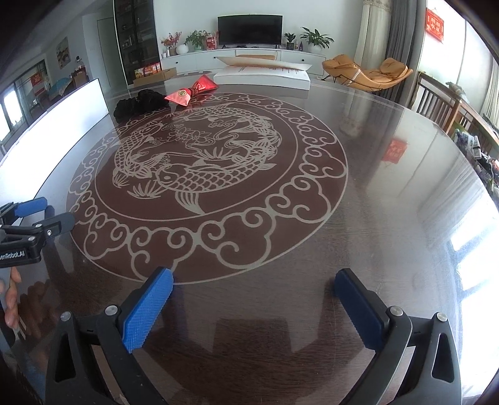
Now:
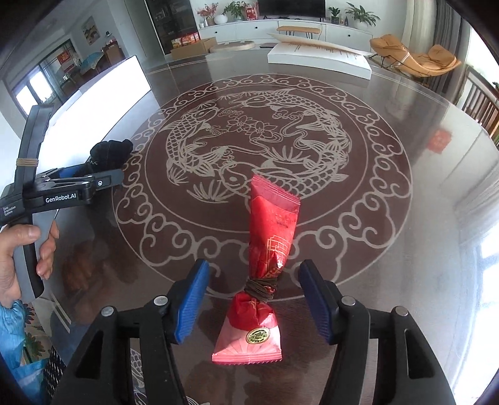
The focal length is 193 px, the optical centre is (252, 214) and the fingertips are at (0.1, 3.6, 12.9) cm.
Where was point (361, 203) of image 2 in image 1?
[290, 185]
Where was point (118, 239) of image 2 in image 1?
[67, 241]
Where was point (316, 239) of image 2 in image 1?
[242, 219]
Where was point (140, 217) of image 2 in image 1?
[86, 218]
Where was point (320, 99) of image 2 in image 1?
[256, 109]
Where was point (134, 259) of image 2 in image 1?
[79, 256]
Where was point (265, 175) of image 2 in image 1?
[195, 172]
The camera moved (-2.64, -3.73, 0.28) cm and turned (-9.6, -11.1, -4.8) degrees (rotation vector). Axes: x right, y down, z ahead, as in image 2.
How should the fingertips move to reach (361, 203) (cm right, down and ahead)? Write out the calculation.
Match in image 1: (290, 185)
Lens distortion: large, but it has little effect on this depth
Corrected for the turn = (290, 185) rotated by (9.6, 11.1, 4.8) degrees = (337, 153)
Shift in y = 153 - 203 = -50 px
Pixels from centre = 153 - 214 = -61 px
Depth = (focal length * move down - pixels from centre * move ahead) / shift = (193 * (-3.73) - (-61) * 0.28) / (-50) = (-719.89 - (-17.08)) / (-50) = -702.81 / (-50) = 14.1 cm
Right of the camera ~ 9.0 cm
Down from the camera ~ -0.9 cm
Offset = (right, down, depth) - fingertips = (9.0, -0.9, 14.1) - (0.1, 3.6, 12.9) = (8.9, -4.5, 1.2) cm
If I closed now, would that point be between the fingertips? no
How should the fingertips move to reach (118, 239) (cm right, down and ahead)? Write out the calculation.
Match in image 1: (67, 241)
Lens distortion: large, but it has little effect on this depth
Corrected for the turn = (67, 241) rotated by (9.6, 11.1, 4.8) degrees = (128, 195)
Shift in y = 195 - 239 = -44 px
Pixels from centre = 195 - 214 = -19 px
Depth = (focal length * move down - pixels from centre * move ahead) / shift = (193 * (-3.73) - (-19) * 0.28) / (-44) = (-719.89 - (-5.32)) / (-44) = -714.57 / (-44) = 16.2 cm
Right of the camera ~ -13.7 cm
Down from the camera ~ 2.6 cm
Offset = (right, down, depth) - fingertips = (-13.7, 2.6, 16.2) - (0.1, 3.6, 12.9) = (-13.8, -1.0, 3.3) cm
If I closed now, would that point be between the fingertips? no
